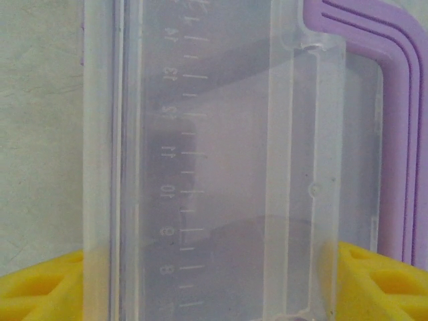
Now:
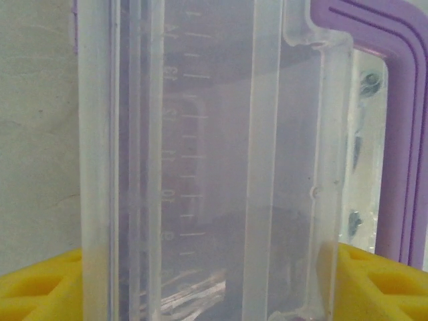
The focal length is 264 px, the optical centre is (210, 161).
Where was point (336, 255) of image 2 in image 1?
on the gripper
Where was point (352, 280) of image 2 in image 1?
on the gripper
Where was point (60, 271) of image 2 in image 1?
on the gripper
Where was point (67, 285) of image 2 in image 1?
on the gripper
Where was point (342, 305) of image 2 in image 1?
on the gripper
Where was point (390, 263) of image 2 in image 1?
on the gripper
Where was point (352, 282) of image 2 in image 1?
on the gripper
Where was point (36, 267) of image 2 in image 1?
on the gripper
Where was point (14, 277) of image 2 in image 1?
on the gripper
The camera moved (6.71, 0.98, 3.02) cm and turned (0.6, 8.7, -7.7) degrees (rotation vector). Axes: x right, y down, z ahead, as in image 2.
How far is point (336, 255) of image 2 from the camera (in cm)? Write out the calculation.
In image 1: it moves with the camera, so can't triangulate
Estimated depth ≈ 8.1 cm
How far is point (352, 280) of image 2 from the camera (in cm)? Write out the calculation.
In image 1: it moves with the camera, so can't triangulate
Estimated depth ≈ 7.0 cm
